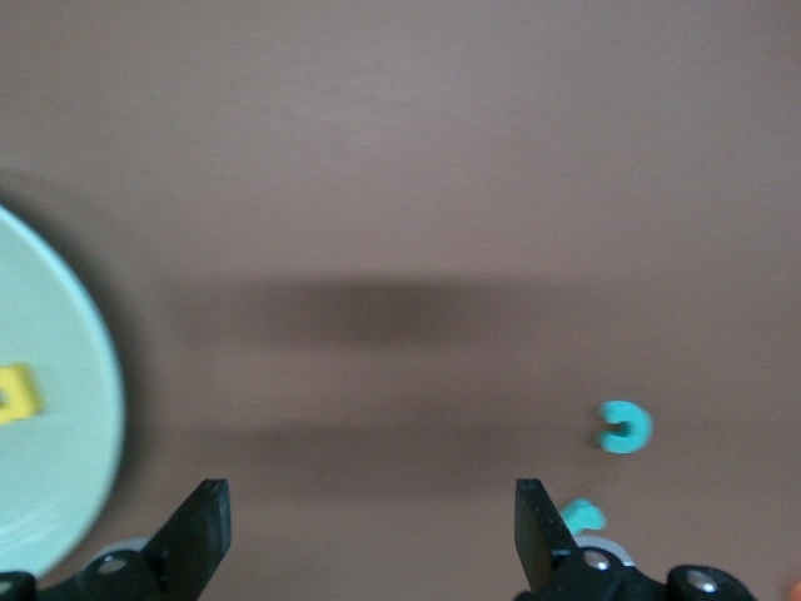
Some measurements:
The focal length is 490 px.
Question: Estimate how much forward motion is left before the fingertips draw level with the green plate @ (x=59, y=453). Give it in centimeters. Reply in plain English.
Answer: The forward offset of the green plate @ (x=59, y=453) from the gripper's fingertips along the gripper's pointing direction is 5.3 centimeters.

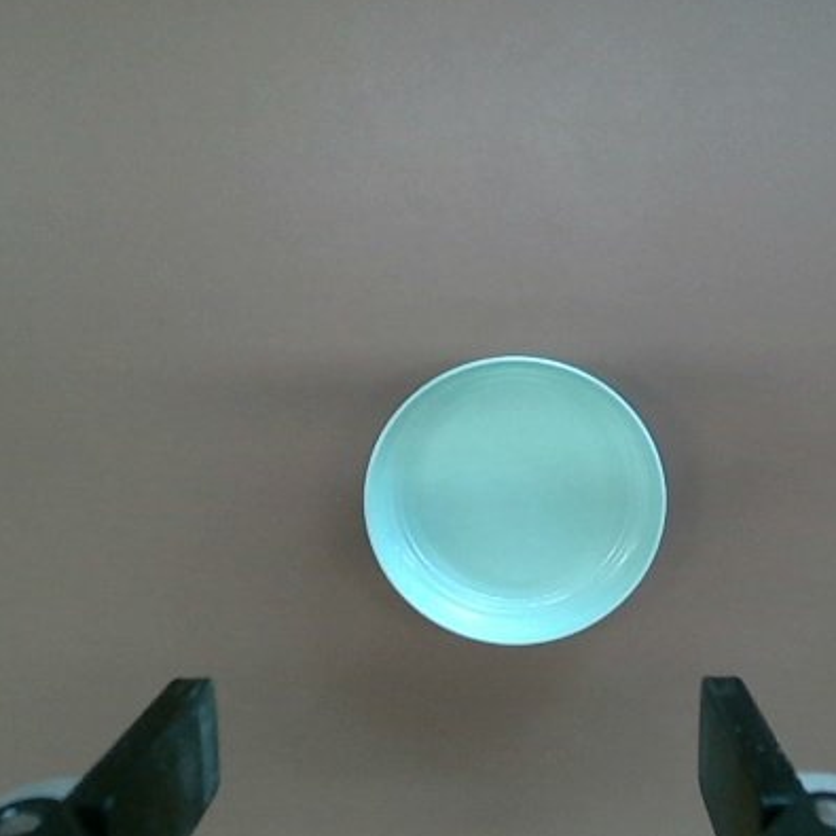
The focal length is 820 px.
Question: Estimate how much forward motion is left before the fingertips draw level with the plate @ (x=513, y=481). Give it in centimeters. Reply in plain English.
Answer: The forward offset of the plate @ (x=513, y=481) from the gripper's fingertips along the gripper's pointing direction is 39.1 centimeters.

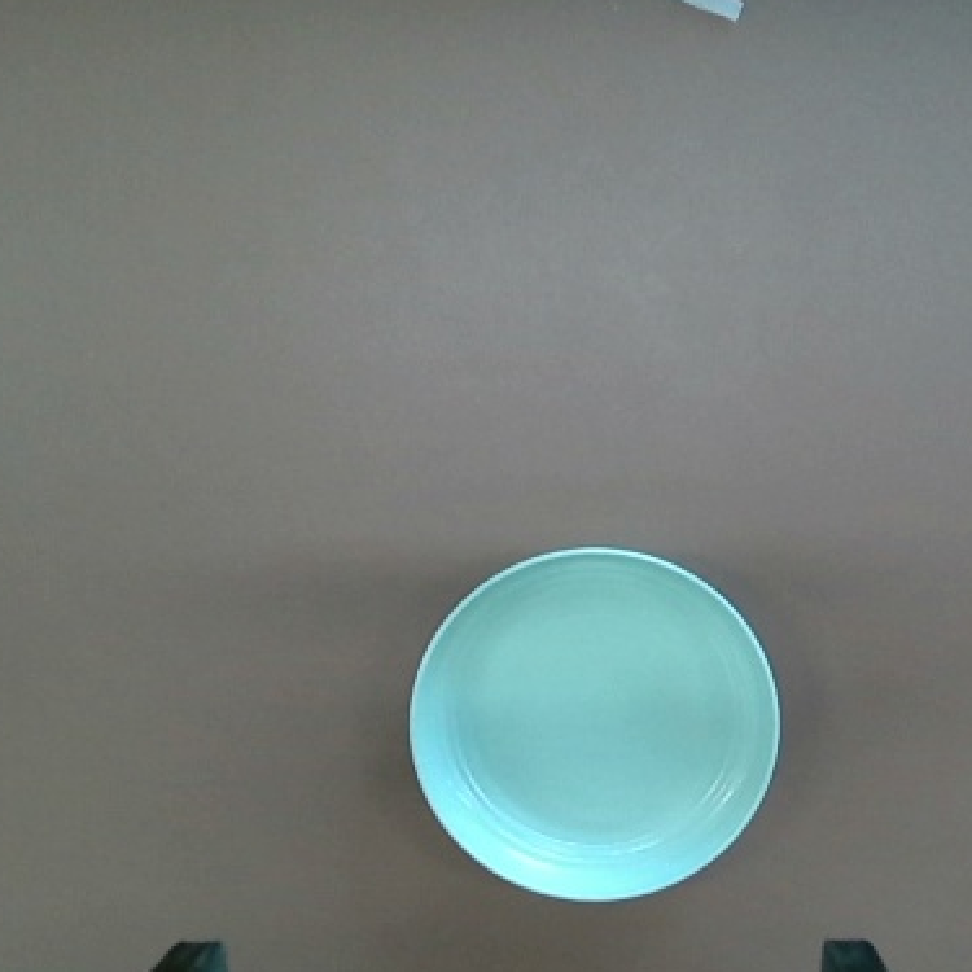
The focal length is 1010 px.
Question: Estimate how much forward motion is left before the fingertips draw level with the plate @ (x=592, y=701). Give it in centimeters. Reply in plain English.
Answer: The forward offset of the plate @ (x=592, y=701) from the gripper's fingertips along the gripper's pointing direction is 39.1 centimeters.

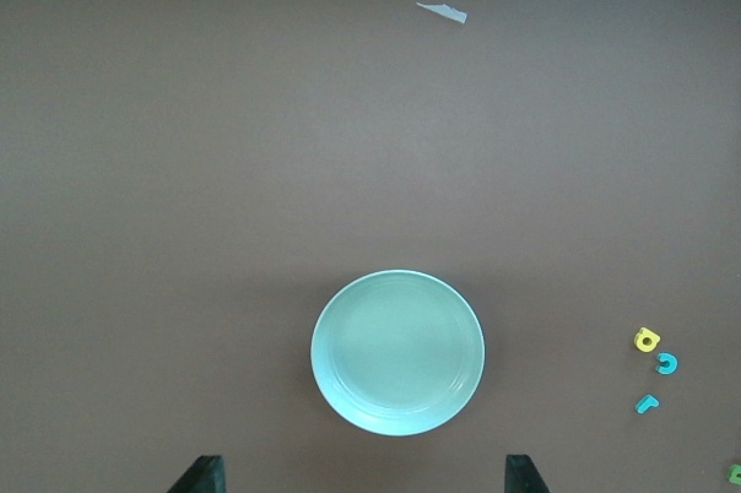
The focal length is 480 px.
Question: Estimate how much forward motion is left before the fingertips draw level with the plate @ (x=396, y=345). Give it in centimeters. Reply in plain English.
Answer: The forward offset of the plate @ (x=396, y=345) from the gripper's fingertips along the gripper's pointing direction is 39.6 centimeters.

